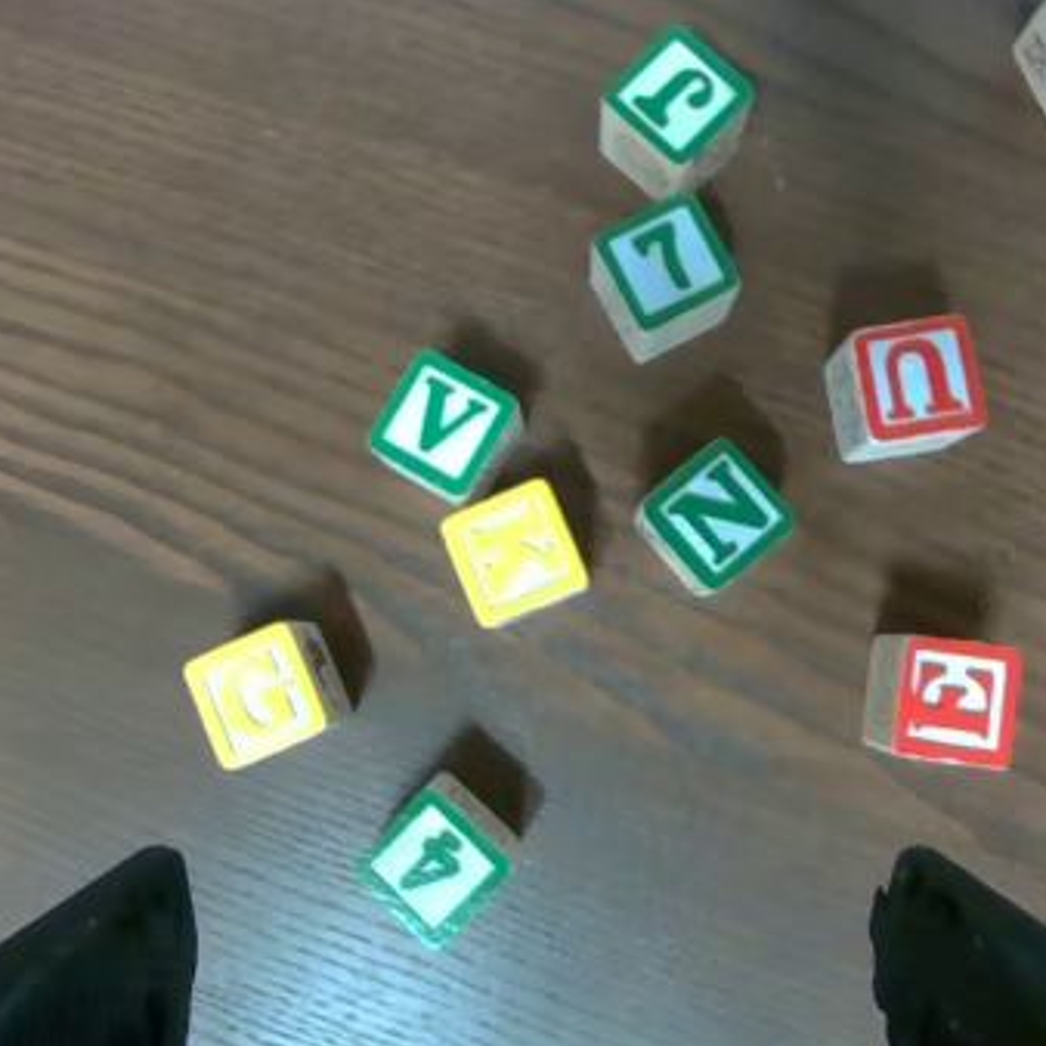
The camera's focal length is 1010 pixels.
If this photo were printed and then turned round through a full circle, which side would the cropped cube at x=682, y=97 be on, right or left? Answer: right
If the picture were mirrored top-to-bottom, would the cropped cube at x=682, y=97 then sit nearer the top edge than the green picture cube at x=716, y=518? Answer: no
